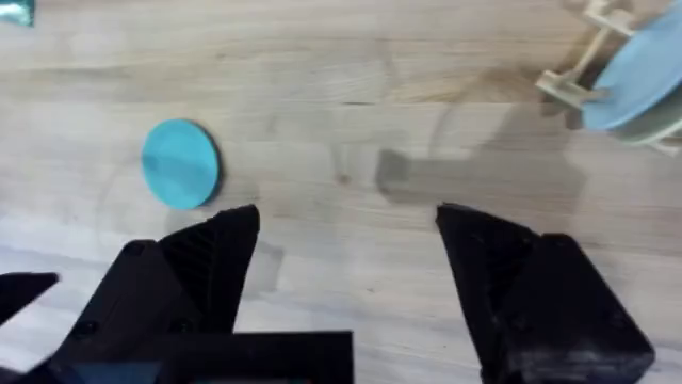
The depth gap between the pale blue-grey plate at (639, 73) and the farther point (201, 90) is 0.191 m.
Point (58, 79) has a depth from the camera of 0.544 m.
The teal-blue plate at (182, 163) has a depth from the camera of 0.495 m.
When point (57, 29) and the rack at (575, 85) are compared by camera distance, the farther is point (57, 29).
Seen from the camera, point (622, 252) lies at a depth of 0.364 m.
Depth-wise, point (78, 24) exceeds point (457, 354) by 0.093 m.
